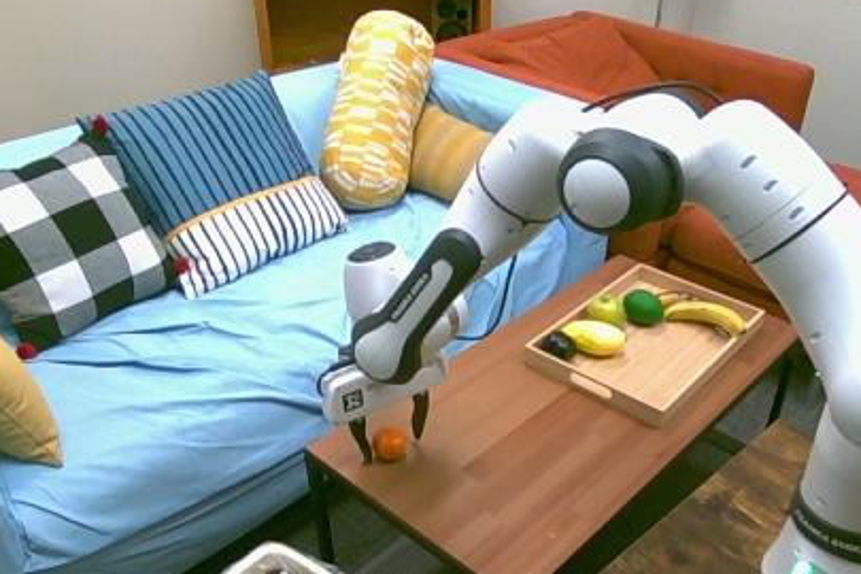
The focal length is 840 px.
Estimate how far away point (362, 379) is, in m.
1.214
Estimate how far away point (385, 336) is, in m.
1.039
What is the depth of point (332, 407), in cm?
120.8
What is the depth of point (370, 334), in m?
1.049
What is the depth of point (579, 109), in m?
0.894
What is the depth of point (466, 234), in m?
0.950
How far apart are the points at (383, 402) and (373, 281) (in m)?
0.215
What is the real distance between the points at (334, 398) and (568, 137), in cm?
52.7
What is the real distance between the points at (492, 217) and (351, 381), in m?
0.377
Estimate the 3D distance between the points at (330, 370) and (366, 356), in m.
0.150
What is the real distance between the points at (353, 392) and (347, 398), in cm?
1.3
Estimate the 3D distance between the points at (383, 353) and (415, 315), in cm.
7.1
